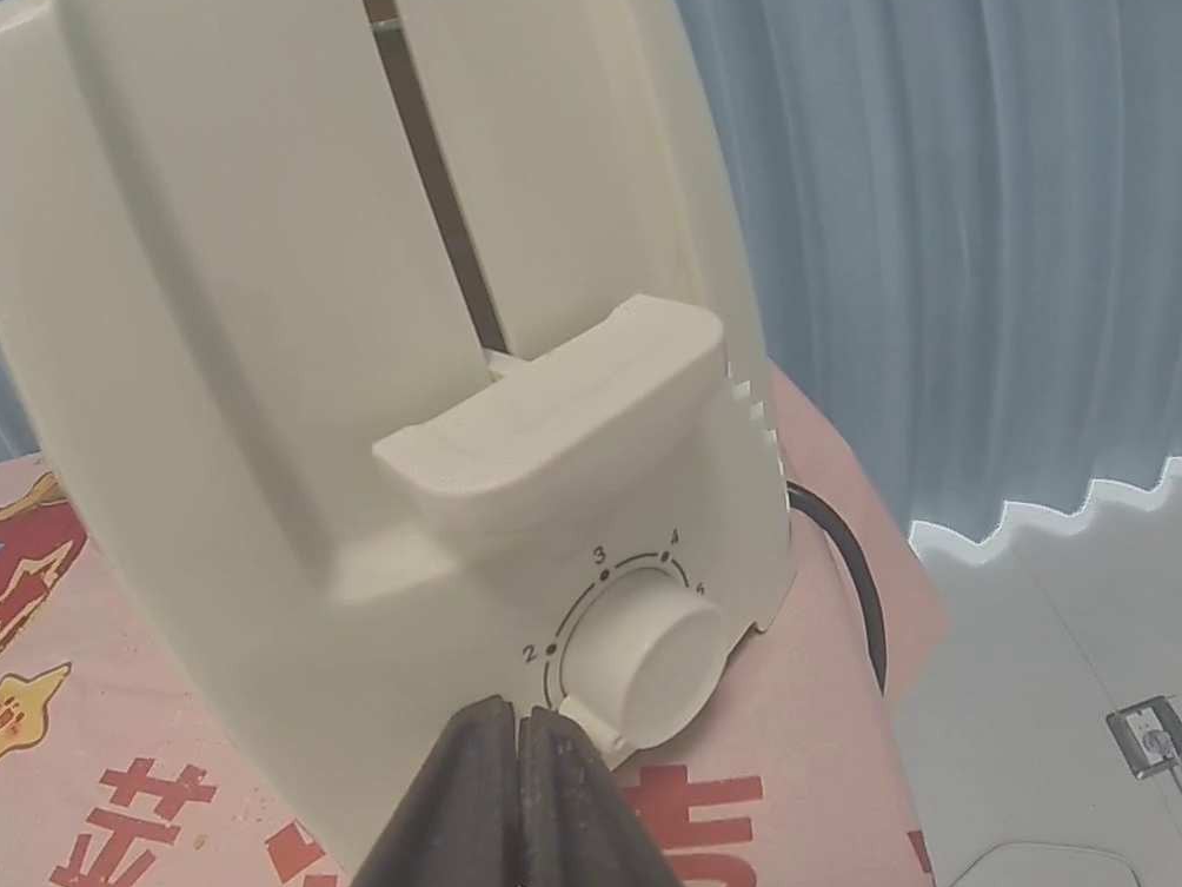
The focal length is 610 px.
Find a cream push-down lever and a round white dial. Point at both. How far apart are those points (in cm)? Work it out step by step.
Cream push-down lever: at (555, 419), depth: about 7.3 cm
Round white dial: at (641, 656), depth: about 8.9 cm
Offset in the image plane: about 4.0 cm
Depth offset = 8.9 - 7.3 = 1.6 cm
Total distance = sqrt(offset in the image plane^2 + depth offset^2) = sqrt(4.0^2 + 1.6^2) = 4.3 cm
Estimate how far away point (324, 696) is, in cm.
7.6
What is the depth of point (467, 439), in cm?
7.2
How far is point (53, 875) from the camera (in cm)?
11.3
